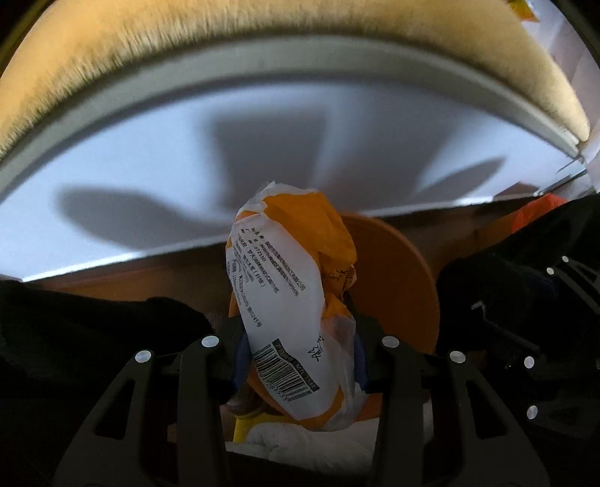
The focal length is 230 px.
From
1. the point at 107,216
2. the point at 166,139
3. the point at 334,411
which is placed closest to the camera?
the point at 334,411

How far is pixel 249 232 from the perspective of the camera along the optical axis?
0.308ft

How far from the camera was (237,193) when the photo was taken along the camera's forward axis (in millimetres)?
258

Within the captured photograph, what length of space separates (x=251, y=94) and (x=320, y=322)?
132mm

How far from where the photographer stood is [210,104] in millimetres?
117

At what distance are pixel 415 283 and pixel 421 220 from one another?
34.1 cm

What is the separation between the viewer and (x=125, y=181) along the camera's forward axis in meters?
0.162

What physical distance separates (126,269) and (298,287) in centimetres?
48.9

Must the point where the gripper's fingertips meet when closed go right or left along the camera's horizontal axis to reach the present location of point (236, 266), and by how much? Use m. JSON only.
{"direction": "left", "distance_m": 0.028}

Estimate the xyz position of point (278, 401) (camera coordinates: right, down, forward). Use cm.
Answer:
(-1.0, 6.5, 7.9)

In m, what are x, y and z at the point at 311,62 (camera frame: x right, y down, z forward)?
(0.004, -0.087, 0.086)

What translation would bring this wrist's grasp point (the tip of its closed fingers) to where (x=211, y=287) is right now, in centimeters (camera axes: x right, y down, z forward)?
(-18.6, 5.6, 31.4)

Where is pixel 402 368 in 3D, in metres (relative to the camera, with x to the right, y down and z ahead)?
(0.032, 0.040, 0.061)

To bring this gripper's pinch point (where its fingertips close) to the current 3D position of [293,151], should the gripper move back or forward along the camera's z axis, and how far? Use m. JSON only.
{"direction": "forward", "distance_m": 0.066}

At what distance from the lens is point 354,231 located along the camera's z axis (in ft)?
0.866

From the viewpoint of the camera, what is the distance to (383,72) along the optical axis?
96 millimetres

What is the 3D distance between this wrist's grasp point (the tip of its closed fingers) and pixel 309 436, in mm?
144

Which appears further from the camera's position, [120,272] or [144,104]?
[120,272]

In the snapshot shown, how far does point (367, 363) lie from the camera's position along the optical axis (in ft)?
0.228

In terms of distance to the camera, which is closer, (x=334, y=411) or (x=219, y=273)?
(x=334, y=411)

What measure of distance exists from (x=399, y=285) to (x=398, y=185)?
156 millimetres

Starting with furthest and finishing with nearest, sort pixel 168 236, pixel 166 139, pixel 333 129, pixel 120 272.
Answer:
pixel 120 272 → pixel 168 236 → pixel 333 129 → pixel 166 139

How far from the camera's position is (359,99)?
139mm

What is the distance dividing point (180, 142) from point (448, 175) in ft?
1.222

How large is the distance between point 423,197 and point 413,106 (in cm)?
30.8

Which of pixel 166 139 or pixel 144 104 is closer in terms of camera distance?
pixel 144 104

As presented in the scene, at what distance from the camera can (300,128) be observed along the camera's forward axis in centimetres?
16.6
